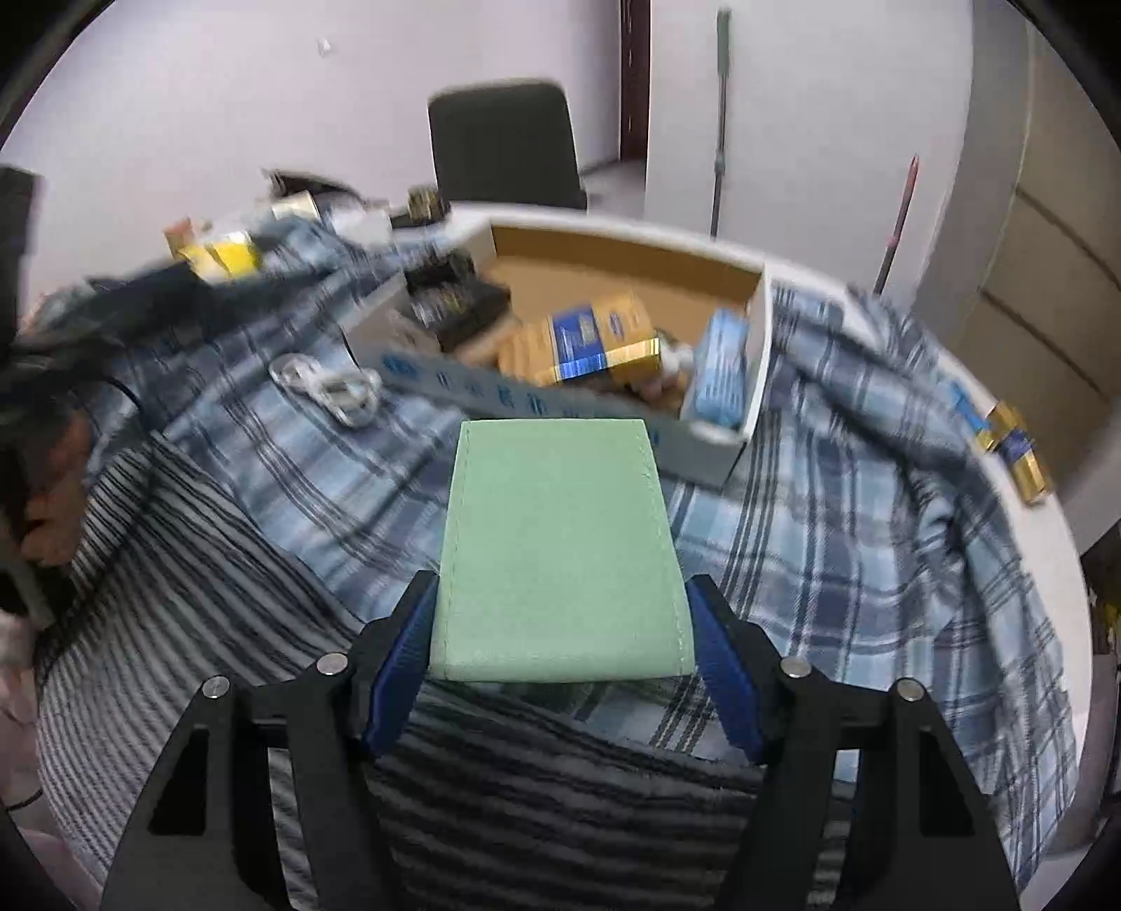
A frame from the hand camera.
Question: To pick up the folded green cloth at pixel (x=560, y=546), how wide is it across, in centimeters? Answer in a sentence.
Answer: The true width of the folded green cloth at pixel (x=560, y=546) is 6.8 cm.

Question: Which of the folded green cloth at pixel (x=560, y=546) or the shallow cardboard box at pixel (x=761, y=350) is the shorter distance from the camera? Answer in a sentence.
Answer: Of the folded green cloth at pixel (x=560, y=546) and the shallow cardboard box at pixel (x=761, y=350), the shallower in depth is the folded green cloth.

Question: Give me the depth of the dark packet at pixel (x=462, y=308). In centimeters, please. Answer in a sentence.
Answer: The dark packet at pixel (x=462, y=308) appears at a camera distance of 23.8 cm.

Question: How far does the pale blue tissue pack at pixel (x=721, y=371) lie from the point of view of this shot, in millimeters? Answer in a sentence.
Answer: The z-distance from the camera to the pale blue tissue pack at pixel (x=721, y=371) is 186 mm.

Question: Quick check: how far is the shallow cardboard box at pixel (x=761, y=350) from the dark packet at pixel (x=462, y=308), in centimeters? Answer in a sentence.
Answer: The vector from the shallow cardboard box at pixel (x=761, y=350) to the dark packet at pixel (x=462, y=308) has a length of 17.3 cm.

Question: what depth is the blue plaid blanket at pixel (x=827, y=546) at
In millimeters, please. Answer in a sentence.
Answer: The camera sees the blue plaid blanket at pixel (x=827, y=546) at a depth of 179 mm.

